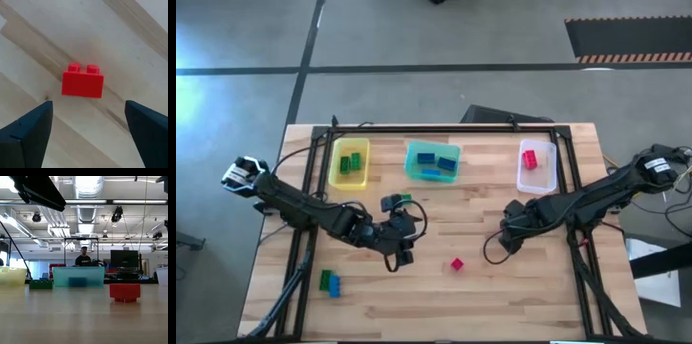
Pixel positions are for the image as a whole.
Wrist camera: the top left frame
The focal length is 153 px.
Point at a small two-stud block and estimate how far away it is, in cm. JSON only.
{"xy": [82, 83], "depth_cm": 11.8}
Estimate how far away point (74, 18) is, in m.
0.138
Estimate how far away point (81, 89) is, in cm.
12.0
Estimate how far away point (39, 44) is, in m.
0.144
